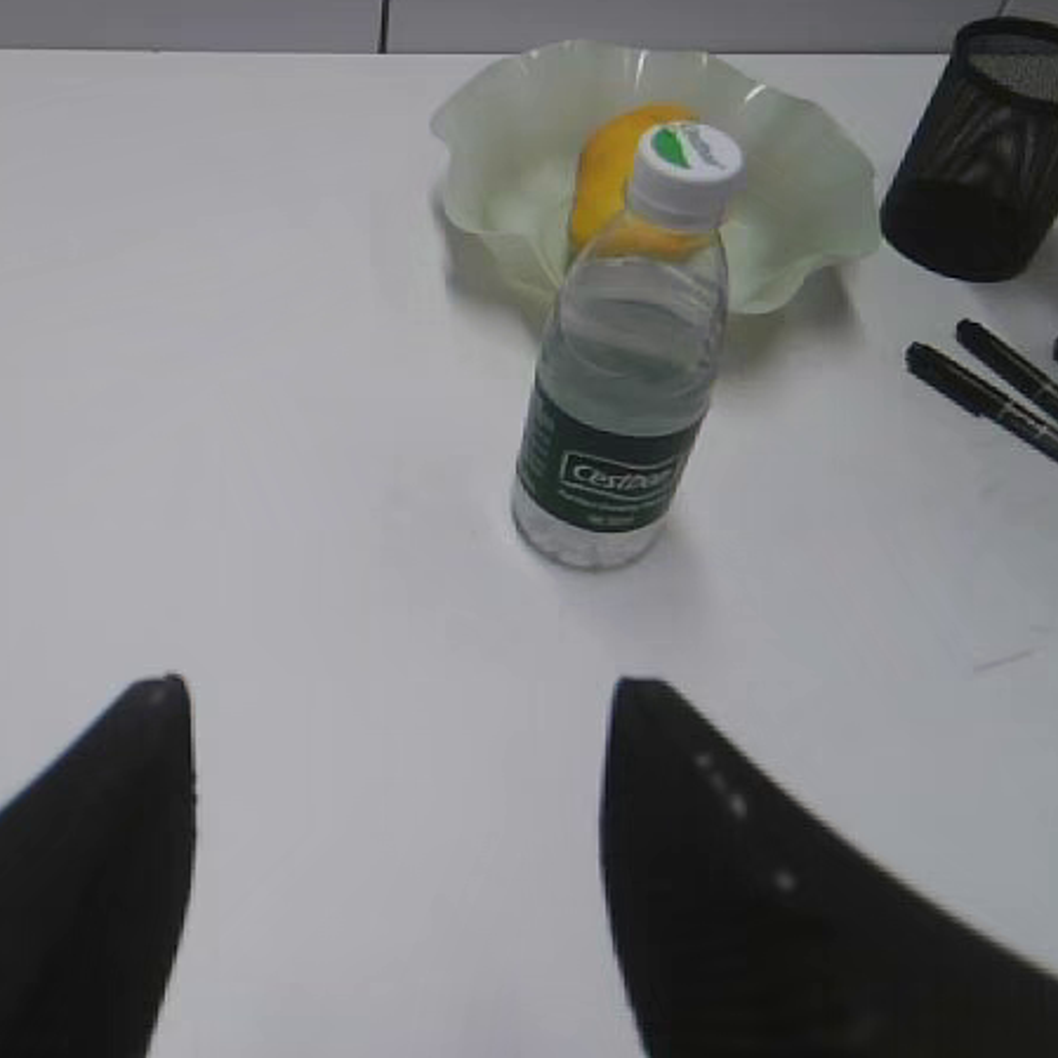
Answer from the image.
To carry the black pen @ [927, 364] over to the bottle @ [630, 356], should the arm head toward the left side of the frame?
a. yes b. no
a. yes
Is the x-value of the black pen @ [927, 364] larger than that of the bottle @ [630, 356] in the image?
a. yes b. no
a. yes
